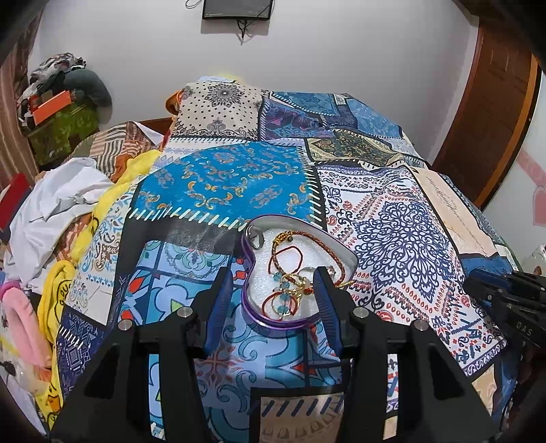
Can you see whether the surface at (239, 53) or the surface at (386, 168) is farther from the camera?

Between the surface at (386, 168) and the surface at (239, 53), the one that lies farther from the camera is the surface at (239, 53).

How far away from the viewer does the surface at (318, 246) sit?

The distance from the camera to the surface at (318, 246) comes out to 17.7 cm.

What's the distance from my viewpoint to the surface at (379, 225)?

The surface at (379, 225) appears at a camera distance of 22.1 cm.

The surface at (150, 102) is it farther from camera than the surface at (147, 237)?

yes

